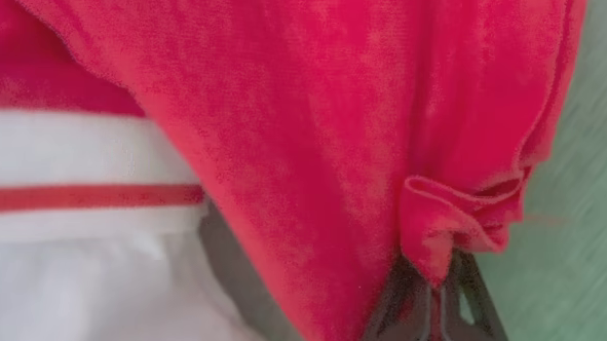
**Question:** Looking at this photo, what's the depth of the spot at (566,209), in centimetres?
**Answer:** 10.6 centimetres.

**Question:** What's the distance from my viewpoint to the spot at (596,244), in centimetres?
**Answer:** 10.5 centimetres.

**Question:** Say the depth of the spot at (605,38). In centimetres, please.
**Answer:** 9.8 centimetres.

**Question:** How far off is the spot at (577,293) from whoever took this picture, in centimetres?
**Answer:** 10.8 centimetres.

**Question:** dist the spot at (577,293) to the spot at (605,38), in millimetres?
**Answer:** 59 millimetres.

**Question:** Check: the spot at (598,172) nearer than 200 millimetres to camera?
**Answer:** Yes.

